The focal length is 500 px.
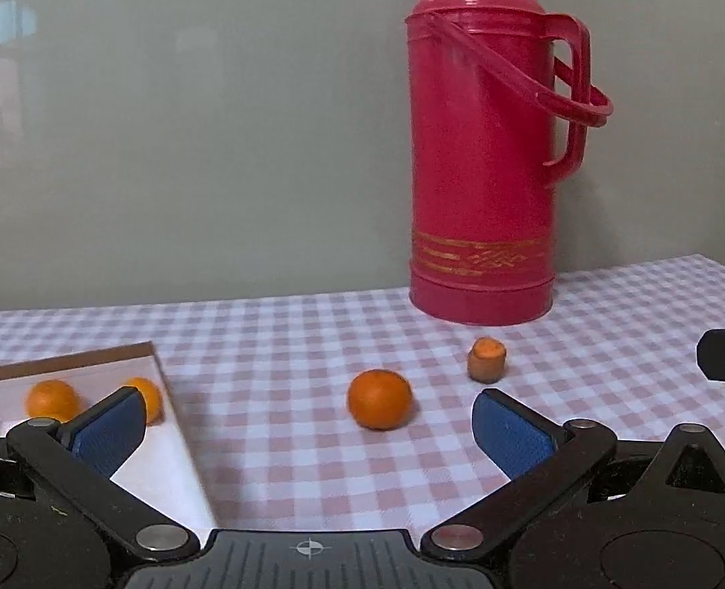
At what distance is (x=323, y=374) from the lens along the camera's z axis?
38.8 centimetres

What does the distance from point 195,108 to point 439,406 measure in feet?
1.309

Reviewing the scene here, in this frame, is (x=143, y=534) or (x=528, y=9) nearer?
(x=143, y=534)

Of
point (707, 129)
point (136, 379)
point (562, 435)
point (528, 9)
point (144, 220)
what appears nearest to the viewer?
point (562, 435)

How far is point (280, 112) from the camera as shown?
517 millimetres

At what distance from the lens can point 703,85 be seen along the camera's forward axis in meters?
0.570

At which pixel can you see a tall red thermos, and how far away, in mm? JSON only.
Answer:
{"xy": [489, 149], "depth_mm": 418}

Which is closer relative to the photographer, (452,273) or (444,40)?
(444,40)

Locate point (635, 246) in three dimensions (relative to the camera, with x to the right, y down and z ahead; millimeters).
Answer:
(384, -62, 629)

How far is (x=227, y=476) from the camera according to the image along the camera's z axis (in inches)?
10.75

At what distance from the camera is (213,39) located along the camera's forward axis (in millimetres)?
479

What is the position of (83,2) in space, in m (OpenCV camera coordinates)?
(-0.311, -0.334, 0.438)

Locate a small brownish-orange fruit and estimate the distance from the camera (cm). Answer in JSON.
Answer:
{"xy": [486, 359], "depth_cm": 35.9}

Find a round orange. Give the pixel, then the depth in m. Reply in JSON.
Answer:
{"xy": [379, 400], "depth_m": 0.308}

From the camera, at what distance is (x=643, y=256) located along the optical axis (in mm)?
636

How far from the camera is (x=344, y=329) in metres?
0.466

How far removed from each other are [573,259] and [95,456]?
0.626m

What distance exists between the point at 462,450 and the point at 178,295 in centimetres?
40.0

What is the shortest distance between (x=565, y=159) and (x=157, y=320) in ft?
1.386

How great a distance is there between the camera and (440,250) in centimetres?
47.0
